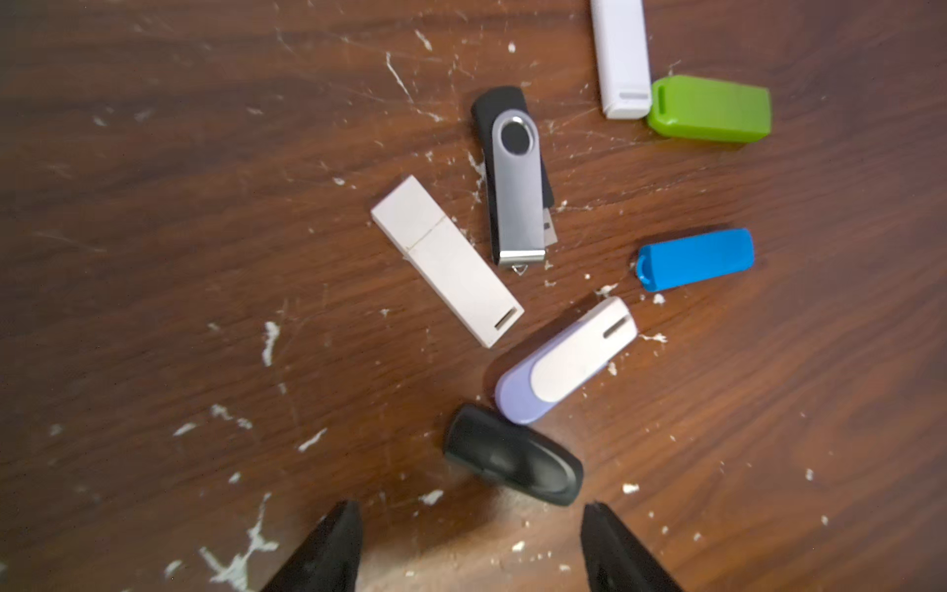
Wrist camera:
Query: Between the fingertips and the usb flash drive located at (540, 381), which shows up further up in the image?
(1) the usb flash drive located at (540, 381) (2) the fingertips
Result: 1
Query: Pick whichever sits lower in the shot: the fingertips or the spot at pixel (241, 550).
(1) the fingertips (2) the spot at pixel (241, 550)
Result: 2
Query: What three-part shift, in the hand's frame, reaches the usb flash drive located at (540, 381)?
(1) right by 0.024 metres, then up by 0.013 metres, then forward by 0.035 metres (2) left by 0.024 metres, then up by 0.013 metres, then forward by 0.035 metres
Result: 1
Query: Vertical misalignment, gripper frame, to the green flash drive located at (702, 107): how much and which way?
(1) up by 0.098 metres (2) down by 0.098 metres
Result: 1
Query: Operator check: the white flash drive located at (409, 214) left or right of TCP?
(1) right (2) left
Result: 2
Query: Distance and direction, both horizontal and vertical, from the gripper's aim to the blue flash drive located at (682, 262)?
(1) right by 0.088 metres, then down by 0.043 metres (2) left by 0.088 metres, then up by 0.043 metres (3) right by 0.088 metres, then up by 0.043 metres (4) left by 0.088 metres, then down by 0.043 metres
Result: 3
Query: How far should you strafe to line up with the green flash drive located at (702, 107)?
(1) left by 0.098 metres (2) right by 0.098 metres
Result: 2
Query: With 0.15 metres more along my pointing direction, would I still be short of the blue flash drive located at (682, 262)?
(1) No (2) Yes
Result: 1
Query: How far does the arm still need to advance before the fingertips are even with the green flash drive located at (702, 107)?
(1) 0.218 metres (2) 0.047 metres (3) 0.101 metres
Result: 3
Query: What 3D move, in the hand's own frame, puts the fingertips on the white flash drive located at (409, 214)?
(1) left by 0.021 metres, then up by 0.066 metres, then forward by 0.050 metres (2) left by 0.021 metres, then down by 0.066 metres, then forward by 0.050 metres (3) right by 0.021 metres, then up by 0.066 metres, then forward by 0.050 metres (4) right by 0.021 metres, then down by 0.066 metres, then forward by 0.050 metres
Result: 1
